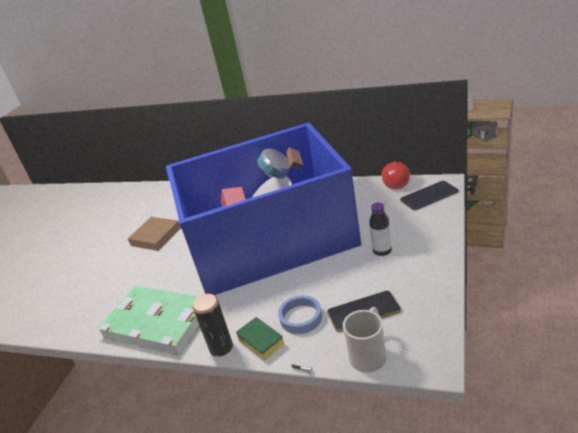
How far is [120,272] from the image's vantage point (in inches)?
55.03

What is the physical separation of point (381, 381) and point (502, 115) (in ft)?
5.328

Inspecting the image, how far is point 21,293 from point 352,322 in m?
0.928

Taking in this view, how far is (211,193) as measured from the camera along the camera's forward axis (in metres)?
1.441

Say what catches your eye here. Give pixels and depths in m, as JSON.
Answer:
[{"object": "sponge", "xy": [260, 338], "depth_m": 1.075}, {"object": "bottle", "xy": [380, 230], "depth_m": 1.219}, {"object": "block", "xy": [294, 159], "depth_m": 1.366}]

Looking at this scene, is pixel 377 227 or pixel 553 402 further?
pixel 553 402

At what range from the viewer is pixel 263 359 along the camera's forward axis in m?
1.057

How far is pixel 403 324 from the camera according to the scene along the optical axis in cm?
107.6

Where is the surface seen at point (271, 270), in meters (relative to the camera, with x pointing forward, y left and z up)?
(1.265, 0.042, -0.129)

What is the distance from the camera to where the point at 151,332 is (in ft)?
3.741

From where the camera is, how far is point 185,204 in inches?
56.46

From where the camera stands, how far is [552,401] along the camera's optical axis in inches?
73.87

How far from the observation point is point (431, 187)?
145.2 centimetres

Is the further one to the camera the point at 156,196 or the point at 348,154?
the point at 348,154

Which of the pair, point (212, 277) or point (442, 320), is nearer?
point (442, 320)

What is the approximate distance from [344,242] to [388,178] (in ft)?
0.887

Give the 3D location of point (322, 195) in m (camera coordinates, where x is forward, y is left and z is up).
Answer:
(1.201, -0.077, 0.048)

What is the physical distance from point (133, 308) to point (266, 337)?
350mm
